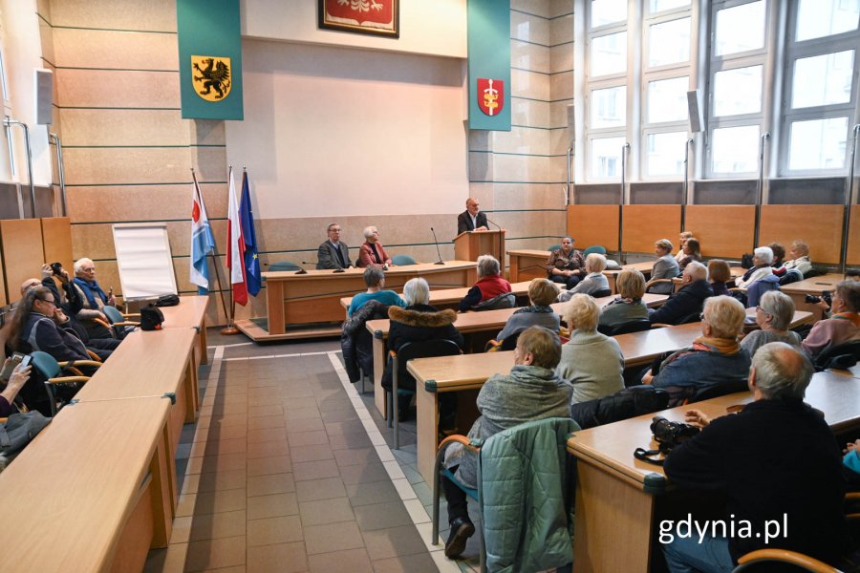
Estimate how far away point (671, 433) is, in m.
2.316
